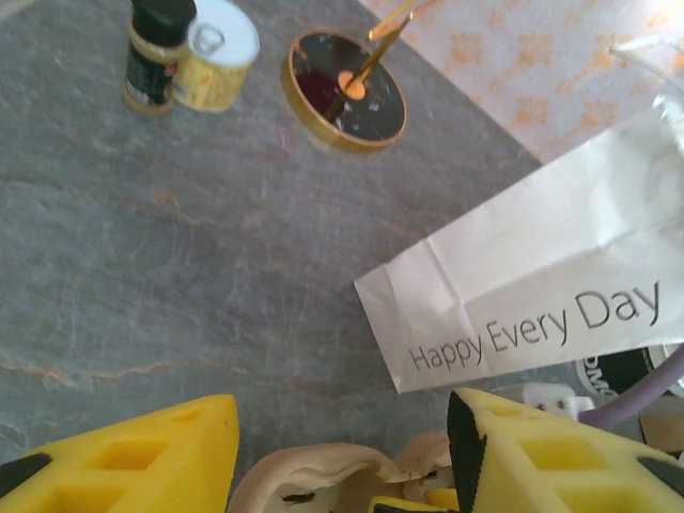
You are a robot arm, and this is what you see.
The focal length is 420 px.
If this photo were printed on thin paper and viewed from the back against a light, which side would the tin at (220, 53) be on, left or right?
Right.
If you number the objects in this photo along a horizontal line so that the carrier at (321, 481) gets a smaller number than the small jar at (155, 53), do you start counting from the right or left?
Right.
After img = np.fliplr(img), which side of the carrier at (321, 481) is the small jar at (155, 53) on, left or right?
Right.
